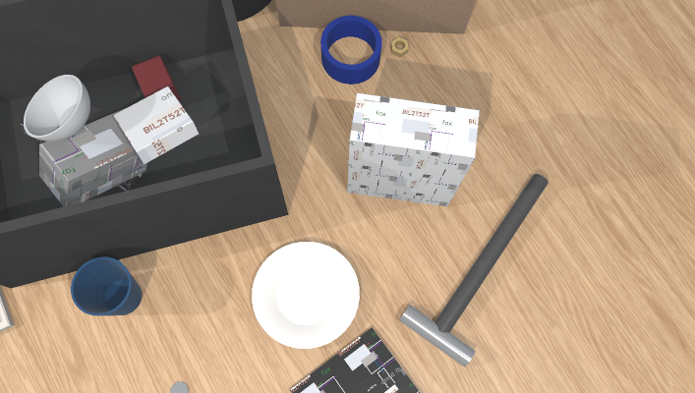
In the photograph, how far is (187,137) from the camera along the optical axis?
0.860 m

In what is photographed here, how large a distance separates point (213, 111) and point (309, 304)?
0.332 metres

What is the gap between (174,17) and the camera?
3.059 ft

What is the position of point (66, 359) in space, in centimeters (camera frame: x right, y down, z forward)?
(-38.3, 22.2, 90.9)

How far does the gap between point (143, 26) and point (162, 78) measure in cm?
7.9

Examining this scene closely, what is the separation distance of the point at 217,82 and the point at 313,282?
1.150 ft

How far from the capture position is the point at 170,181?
0.755m

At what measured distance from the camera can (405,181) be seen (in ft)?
2.944

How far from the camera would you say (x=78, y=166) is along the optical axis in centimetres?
83.5

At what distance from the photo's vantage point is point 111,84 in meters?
1.029

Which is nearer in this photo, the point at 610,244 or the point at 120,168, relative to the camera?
the point at 120,168

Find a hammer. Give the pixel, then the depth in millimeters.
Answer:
[474, 280], 922 millimeters

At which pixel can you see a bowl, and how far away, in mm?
(57,109), 863 mm

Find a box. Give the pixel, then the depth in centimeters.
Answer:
[88, 161], 84.4 centimeters

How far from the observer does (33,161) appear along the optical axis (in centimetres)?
98.9

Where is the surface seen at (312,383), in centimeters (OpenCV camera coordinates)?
(-4.8, 25.4, 89.3)

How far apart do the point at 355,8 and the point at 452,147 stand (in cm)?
34.3

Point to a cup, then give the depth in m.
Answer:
(105, 288), 0.929 m

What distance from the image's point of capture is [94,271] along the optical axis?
34.74 inches
